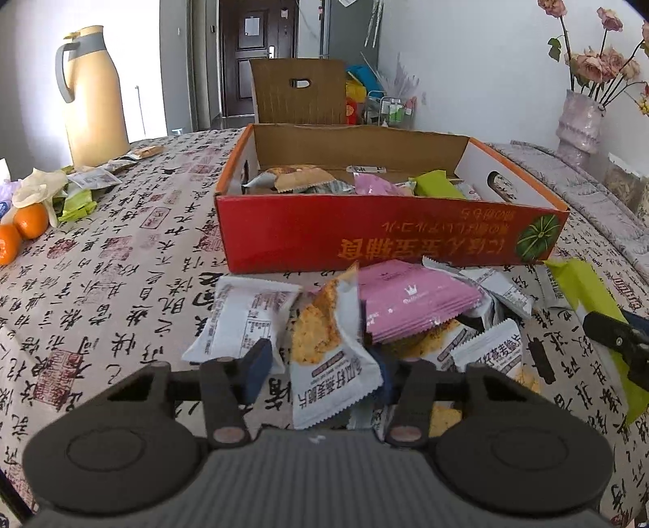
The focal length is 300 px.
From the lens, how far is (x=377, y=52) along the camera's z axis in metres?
2.391

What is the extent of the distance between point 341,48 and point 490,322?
10.209 feet

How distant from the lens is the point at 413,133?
38.4 centimetres

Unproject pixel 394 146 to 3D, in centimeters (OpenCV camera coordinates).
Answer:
(10.7, -17.9, 39.7)

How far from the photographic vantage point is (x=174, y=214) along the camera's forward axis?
31.1 centimetres

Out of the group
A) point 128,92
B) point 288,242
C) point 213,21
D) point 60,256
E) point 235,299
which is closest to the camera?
point 235,299

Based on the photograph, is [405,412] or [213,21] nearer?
[405,412]

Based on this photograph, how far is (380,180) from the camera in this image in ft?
0.905

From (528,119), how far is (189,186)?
1152mm

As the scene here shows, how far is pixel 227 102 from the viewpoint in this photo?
3.968 m

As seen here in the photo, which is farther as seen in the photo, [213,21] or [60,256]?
[213,21]

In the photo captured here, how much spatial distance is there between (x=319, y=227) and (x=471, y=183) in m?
0.300

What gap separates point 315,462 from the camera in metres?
0.051

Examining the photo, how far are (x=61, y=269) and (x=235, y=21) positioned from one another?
483.4cm

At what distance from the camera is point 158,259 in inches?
9.83

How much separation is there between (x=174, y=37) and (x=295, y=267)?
3.187 m

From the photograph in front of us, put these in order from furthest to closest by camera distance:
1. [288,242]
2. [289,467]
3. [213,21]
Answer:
[213,21]
[288,242]
[289,467]

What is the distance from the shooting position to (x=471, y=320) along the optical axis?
16.4 centimetres

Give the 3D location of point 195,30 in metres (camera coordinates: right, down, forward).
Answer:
(-1.536, -3.008, 2.651)

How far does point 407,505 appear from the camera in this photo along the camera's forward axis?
0.039 metres

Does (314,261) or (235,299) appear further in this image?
(314,261)

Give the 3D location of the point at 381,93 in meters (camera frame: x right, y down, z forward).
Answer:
(0.519, -1.483, 2.184)

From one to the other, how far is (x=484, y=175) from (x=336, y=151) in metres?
0.211
